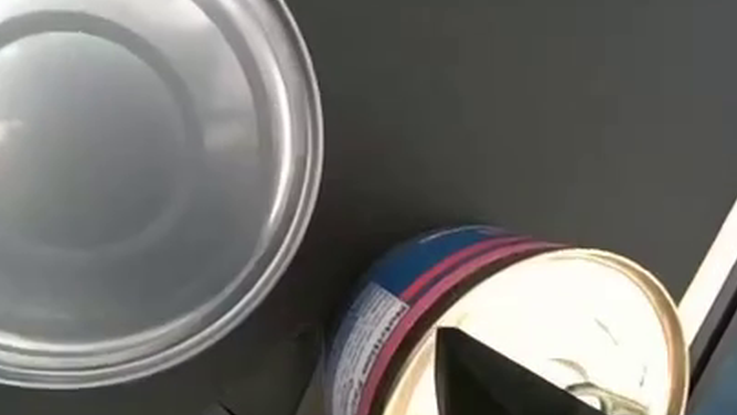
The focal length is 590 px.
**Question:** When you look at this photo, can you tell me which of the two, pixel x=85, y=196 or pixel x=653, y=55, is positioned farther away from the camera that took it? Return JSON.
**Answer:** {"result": "pixel x=653, y=55"}

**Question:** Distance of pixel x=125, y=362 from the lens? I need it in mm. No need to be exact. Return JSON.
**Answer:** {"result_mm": 130}

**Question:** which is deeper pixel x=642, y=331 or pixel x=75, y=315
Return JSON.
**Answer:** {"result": "pixel x=642, y=331"}

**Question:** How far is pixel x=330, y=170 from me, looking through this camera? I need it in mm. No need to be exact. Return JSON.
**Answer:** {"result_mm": 147}

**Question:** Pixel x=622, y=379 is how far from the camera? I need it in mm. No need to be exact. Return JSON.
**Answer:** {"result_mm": 145}

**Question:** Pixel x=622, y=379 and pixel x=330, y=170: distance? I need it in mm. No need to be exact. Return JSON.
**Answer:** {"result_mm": 87}

